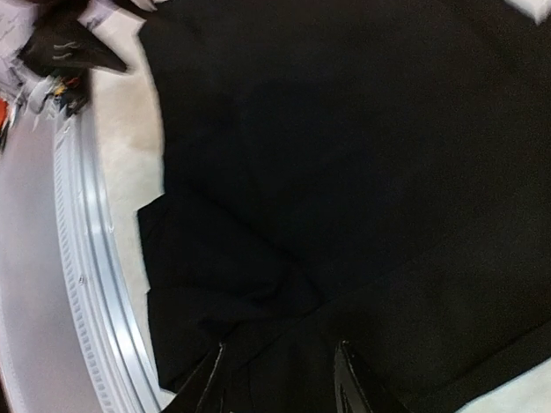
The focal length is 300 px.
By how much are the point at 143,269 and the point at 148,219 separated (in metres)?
0.059

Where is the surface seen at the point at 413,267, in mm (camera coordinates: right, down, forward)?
(106, 47, 211)

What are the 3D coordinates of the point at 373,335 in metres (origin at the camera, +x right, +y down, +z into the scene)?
(0.075, 0.099, 0.209)

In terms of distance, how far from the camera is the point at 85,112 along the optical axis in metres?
0.429

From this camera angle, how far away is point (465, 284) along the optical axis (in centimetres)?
19.2

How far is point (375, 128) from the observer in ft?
0.813

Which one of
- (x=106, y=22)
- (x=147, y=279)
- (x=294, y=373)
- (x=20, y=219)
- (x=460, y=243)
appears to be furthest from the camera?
(x=106, y=22)

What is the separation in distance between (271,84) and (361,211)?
161 millimetres

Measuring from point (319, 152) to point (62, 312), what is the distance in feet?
1.358

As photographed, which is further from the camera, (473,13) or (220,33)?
(220,33)

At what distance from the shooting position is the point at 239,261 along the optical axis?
24.7cm

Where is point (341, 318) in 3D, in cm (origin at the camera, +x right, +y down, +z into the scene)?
(5.2, 8.8, 22.1)

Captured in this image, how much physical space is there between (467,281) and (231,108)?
27.6 centimetres

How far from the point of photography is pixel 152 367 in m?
0.275

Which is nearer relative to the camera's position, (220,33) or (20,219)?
(220,33)

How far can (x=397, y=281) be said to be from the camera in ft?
0.699

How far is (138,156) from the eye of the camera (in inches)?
13.70

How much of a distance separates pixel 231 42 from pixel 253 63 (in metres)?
0.056

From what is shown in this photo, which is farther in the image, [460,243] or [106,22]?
[106,22]

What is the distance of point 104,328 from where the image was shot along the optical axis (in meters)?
0.310

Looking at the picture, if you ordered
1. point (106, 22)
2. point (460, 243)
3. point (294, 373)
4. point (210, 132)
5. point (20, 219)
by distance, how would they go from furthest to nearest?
point (106, 22) → point (20, 219) → point (210, 132) → point (294, 373) → point (460, 243)

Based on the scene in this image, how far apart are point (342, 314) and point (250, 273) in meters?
0.081

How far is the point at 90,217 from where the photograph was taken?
1.177 ft
